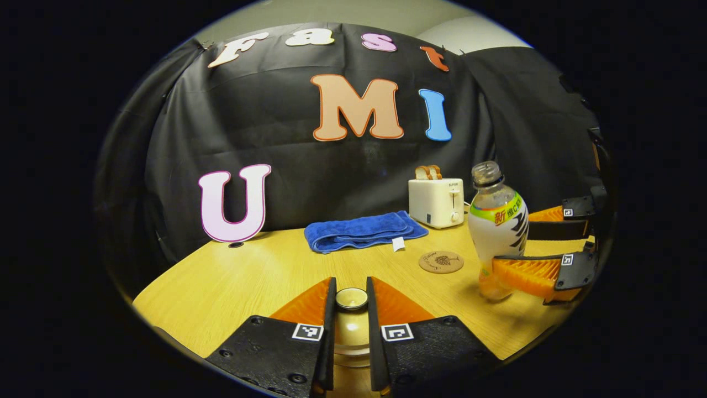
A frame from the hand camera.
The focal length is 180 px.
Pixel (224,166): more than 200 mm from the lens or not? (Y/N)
Y
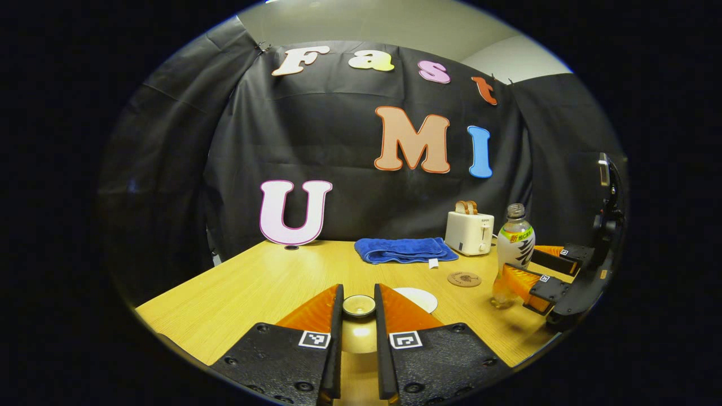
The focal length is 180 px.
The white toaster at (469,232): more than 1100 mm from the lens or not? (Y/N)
N
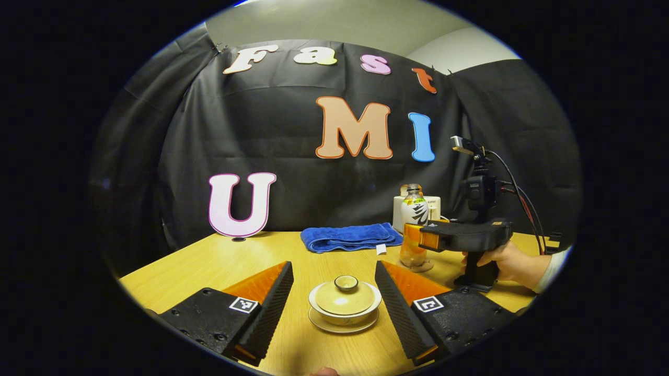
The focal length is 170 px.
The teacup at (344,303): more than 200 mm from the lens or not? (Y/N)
N
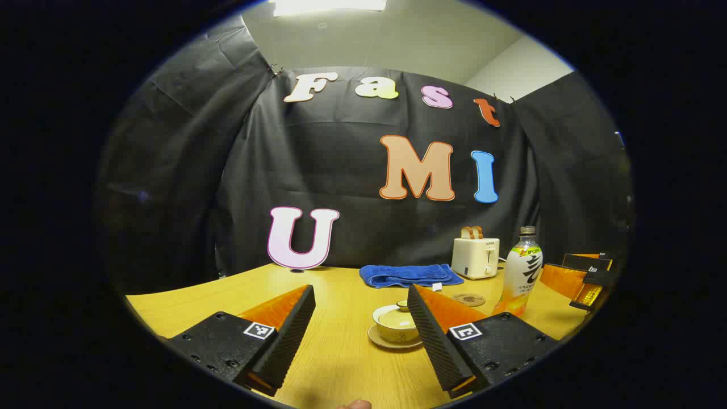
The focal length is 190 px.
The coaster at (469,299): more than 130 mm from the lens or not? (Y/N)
Y
